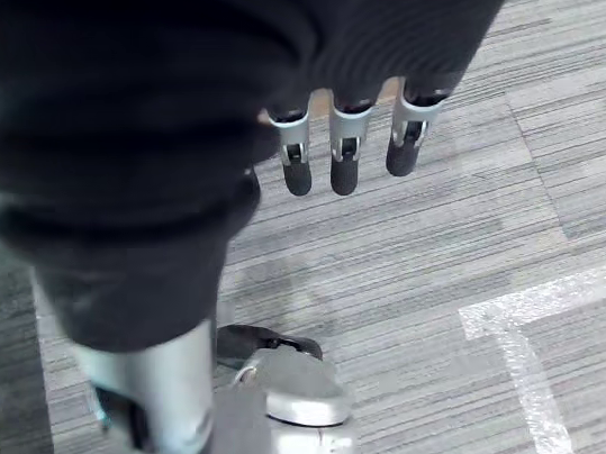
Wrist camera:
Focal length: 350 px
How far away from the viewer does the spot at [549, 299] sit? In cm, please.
54.3 cm.

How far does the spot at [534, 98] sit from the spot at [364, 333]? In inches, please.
19.2 in.

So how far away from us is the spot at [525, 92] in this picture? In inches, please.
24.7 in.

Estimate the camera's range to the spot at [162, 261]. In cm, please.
6.3 cm.

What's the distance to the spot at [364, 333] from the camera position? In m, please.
0.538 m.

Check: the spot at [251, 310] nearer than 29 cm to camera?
No.

